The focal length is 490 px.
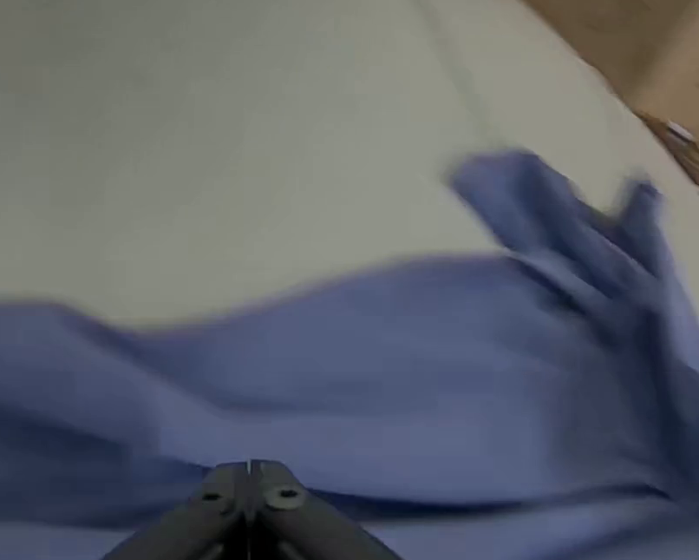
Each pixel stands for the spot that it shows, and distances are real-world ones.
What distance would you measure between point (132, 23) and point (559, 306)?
353 millimetres

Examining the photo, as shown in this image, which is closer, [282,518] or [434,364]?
[282,518]

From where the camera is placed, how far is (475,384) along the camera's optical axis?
0.24 meters

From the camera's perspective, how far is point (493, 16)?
62.4 centimetres

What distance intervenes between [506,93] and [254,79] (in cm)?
28.0

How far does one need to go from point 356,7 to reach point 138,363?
42.4 centimetres

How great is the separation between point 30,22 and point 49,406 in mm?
282

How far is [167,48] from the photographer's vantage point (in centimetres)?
30.0

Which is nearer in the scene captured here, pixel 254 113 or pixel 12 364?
pixel 12 364

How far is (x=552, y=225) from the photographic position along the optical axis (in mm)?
342

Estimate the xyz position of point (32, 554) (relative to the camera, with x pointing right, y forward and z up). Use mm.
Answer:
(-100, 124, -95)

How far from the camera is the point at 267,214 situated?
0.25 meters

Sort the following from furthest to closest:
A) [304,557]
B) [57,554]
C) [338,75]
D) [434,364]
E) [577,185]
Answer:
1. [577,185]
2. [338,75]
3. [434,364]
4. [57,554]
5. [304,557]

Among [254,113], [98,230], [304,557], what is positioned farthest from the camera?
[254,113]

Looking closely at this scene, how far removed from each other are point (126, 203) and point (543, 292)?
9.84 inches

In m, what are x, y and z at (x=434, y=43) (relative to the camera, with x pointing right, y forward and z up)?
(0.096, 0.472, 0.240)

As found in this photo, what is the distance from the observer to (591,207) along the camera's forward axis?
40.8 centimetres

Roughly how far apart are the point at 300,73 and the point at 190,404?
0.849ft

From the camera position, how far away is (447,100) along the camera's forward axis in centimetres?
40.4

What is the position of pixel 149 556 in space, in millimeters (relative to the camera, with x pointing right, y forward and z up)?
(-30, 68, -46)

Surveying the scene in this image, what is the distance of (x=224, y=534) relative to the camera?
0.263 ft

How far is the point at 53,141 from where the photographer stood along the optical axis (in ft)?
0.72

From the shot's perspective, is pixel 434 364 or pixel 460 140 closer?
pixel 434 364
